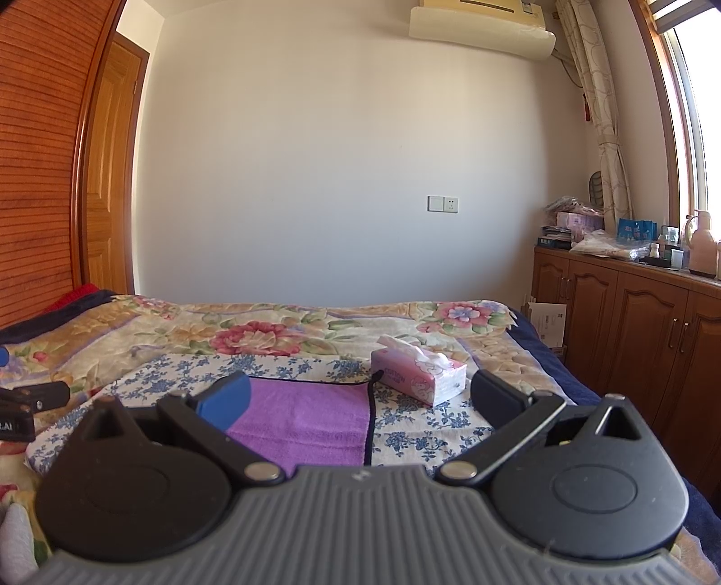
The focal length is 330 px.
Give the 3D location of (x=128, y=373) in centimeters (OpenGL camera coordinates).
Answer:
(-46.2, -15.6, -52.9)

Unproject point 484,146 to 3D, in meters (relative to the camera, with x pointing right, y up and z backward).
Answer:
(0.675, 0.825, -1.630)

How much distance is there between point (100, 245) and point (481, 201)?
7.028 ft

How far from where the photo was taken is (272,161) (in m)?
1.66

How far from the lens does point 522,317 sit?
1007 mm

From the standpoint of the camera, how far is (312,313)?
102.1cm

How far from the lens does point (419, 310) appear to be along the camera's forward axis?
1.04 metres

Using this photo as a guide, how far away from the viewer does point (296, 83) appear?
5.142ft

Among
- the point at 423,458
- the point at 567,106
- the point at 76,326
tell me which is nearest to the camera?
the point at 423,458

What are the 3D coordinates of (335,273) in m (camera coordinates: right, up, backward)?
(-0.144, 0.116, -1.787)

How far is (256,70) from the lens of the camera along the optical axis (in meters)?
1.54

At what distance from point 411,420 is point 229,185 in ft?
5.50

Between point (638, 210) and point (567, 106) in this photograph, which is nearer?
point (638, 210)

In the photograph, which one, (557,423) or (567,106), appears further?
(567,106)

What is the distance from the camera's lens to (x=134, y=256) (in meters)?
1.75

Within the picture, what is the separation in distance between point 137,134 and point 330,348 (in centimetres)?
194.0

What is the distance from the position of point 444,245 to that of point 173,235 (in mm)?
1574

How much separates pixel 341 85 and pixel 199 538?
1.94m

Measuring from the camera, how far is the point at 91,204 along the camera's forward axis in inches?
51.50

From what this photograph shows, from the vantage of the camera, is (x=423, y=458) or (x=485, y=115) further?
(x=485, y=115)

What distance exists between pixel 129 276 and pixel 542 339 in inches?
93.54

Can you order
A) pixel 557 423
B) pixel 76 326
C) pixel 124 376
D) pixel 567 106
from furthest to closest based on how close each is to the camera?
1. pixel 567 106
2. pixel 76 326
3. pixel 124 376
4. pixel 557 423

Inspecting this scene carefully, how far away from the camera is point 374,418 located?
17.85 inches
